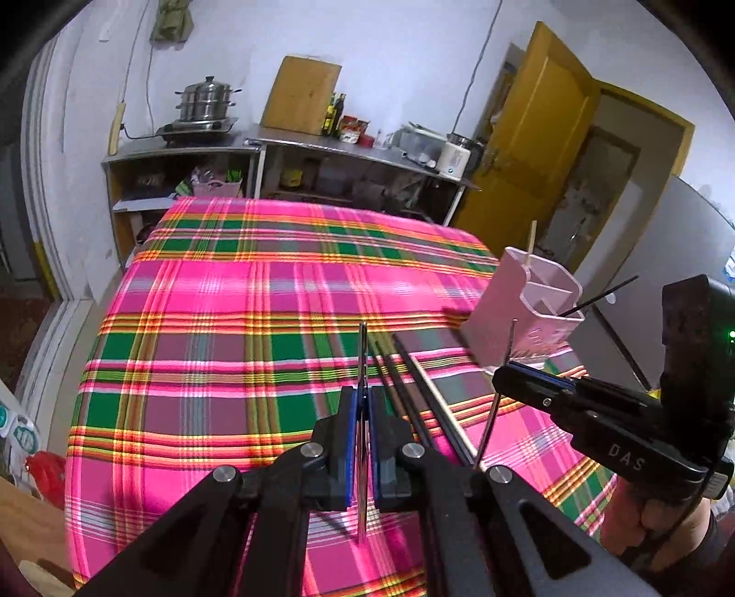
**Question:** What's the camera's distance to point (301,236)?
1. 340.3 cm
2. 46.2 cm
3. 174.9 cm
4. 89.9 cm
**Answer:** 2

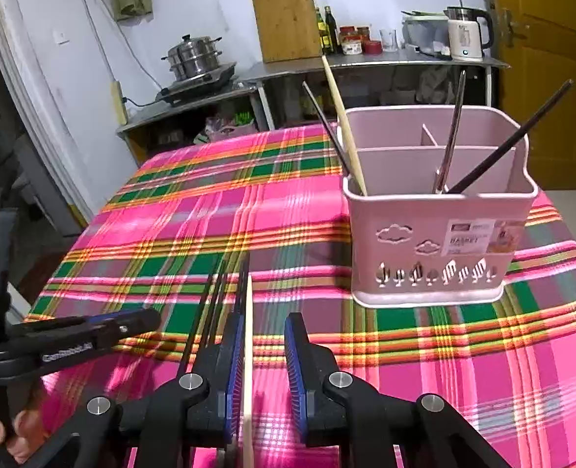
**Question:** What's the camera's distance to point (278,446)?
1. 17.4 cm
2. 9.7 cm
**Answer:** 1

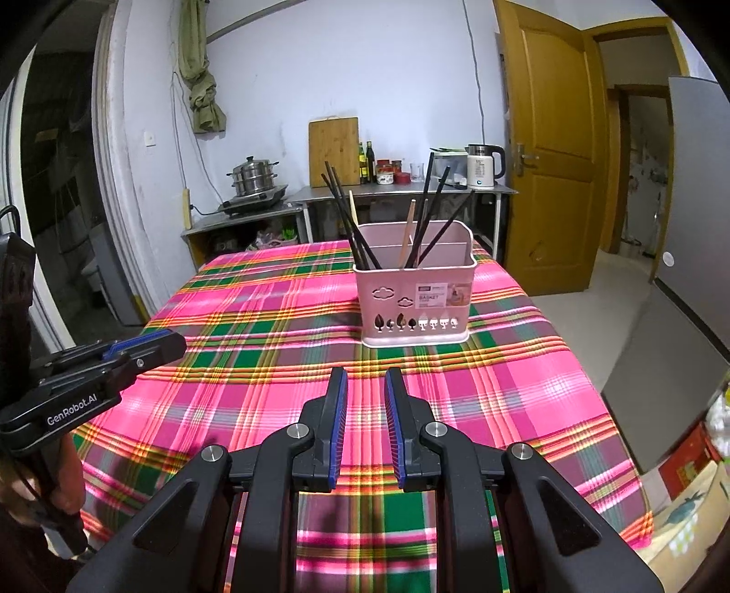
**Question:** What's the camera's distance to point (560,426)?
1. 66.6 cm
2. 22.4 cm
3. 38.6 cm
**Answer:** 2

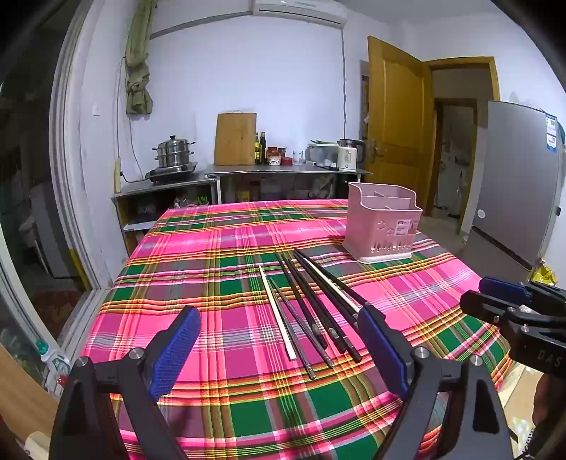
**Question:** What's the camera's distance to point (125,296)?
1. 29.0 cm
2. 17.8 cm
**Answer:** 1

